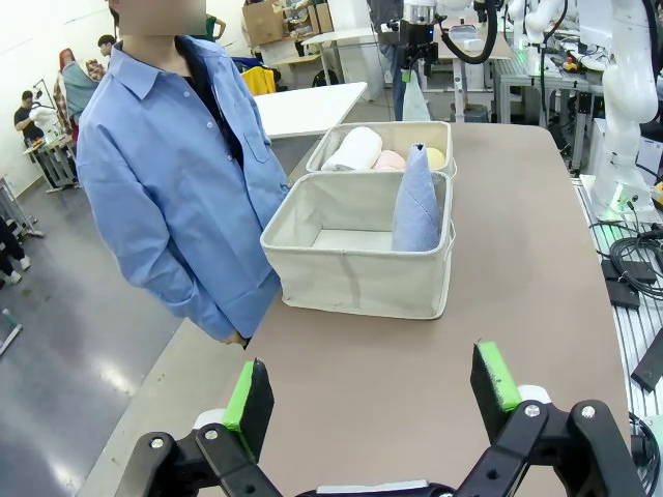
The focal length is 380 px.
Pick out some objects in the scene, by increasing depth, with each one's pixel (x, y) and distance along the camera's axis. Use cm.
1. rolled blue towel: [416, 223]; 57.6 cm
2. beige fabric storage basket: [328, 242]; 75.0 cm
3. rolled white towel: [362, 147]; 78.3 cm
4. rolled pink towel: [387, 161]; 82.0 cm
5. rolled yellow towel: [435, 158]; 83.3 cm
6. beige fabric storage basket: [399, 138]; 83.7 cm
7. white table: [311, 111]; 151.1 cm
8. white table: [332, 37]; 334.7 cm
9. cardboard box: [319, 15]; 354.2 cm
10. cardboard box: [264, 24]; 367.6 cm

